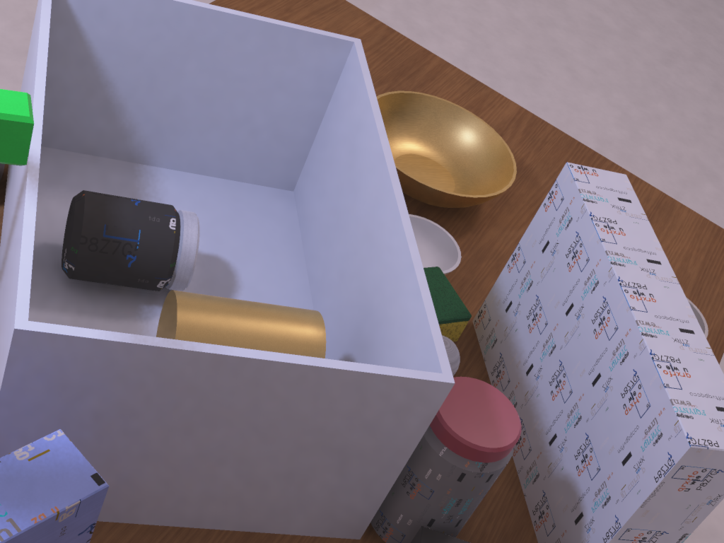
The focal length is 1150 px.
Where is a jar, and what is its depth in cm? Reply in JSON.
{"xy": [129, 242], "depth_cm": 85.0}
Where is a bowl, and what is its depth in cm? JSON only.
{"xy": [445, 150], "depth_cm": 119.0}
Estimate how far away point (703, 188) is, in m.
2.713
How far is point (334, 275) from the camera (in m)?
0.916
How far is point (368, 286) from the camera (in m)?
0.841
